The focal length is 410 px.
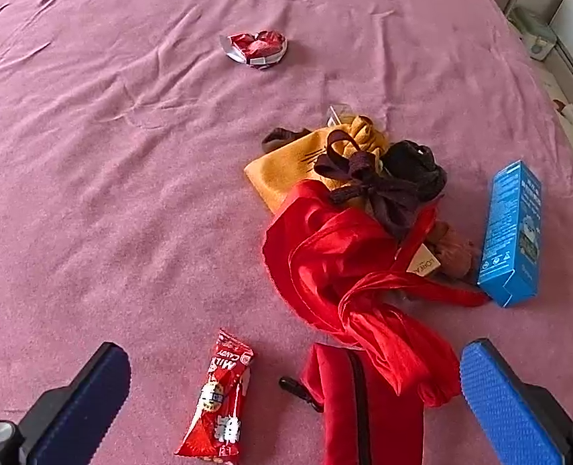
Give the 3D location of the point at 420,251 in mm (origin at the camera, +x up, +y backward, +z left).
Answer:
(-18, -367, -123)

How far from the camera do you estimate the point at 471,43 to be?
2.198 feet

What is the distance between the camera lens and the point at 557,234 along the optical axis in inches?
18.05

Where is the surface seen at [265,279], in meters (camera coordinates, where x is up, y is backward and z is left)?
(-0.042, -0.373, 0.019)

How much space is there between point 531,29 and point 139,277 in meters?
2.226

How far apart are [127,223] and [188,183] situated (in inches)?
3.02

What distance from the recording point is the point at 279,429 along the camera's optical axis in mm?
306

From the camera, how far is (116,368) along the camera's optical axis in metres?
0.105

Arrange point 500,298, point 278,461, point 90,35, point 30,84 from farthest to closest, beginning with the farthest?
1. point 90,35
2. point 30,84
3. point 500,298
4. point 278,461

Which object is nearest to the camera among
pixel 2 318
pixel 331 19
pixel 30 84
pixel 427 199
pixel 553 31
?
pixel 2 318

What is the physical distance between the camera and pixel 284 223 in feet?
1.131

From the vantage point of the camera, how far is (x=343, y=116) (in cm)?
46.5

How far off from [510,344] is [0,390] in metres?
0.488

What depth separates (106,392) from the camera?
9.7cm

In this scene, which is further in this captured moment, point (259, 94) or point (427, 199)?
point (259, 94)

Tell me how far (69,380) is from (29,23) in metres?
0.614

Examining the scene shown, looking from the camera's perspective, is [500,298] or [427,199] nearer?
[500,298]

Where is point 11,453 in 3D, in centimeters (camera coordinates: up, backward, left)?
(-4.5, -6.2, 5.7)

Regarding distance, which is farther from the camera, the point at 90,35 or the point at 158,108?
the point at 90,35

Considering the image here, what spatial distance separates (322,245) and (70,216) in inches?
9.99

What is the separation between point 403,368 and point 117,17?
65.0cm

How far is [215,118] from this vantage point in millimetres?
477

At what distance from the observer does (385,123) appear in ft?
1.650
